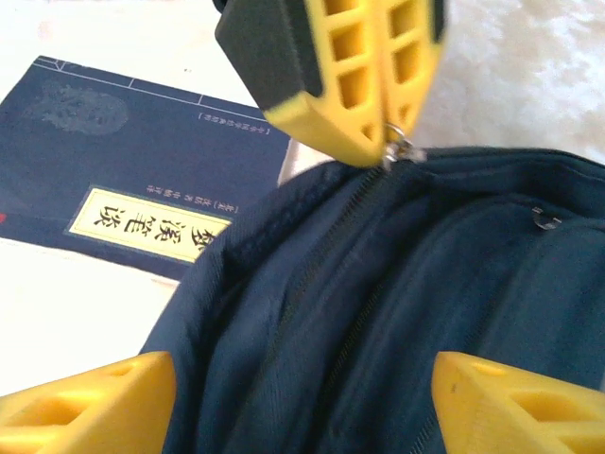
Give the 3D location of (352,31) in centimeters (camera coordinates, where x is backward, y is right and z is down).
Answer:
(-9.7, 1.3, -5.3)

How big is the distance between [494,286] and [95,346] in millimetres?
207

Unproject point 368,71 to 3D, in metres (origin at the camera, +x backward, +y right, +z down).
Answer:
(-0.102, 0.018, -0.044)

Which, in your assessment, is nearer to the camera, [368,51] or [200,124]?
[368,51]

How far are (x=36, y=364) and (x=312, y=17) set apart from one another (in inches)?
8.68

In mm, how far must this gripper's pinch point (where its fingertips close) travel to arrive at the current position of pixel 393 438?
74

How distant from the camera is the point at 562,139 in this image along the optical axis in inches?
10.79

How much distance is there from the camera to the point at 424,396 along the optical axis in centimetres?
14.5

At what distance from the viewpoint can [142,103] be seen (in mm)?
252

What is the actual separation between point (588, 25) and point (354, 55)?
0.34 metres

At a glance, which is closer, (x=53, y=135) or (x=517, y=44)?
(x=53, y=135)

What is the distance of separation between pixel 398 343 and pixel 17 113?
27.6 centimetres

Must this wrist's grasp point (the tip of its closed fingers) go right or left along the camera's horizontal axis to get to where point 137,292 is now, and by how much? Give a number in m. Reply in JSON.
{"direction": "left", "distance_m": 0.097}

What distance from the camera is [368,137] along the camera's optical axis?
0.370 ft

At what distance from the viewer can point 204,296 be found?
0.13 m

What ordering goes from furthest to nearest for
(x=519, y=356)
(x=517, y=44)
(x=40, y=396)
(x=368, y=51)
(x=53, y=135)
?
(x=517, y=44), (x=53, y=135), (x=519, y=356), (x=368, y=51), (x=40, y=396)

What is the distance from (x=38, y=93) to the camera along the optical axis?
0.25 metres

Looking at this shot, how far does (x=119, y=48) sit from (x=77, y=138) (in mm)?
83

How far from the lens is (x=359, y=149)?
11.3cm

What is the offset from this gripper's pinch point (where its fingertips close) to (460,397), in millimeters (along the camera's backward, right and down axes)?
(13, 34, 1)

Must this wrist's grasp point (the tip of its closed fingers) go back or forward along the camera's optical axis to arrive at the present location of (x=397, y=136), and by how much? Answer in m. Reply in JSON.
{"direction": "forward", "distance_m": 0.022}

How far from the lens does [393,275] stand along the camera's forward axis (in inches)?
6.10

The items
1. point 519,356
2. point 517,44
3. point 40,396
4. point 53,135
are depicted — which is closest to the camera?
point 40,396

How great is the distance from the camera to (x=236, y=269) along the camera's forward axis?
0.13m

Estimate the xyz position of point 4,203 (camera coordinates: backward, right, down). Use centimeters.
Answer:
(-22.1, -18.0, -1.6)

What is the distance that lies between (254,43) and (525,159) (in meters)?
0.12

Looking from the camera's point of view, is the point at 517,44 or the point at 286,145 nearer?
the point at 286,145
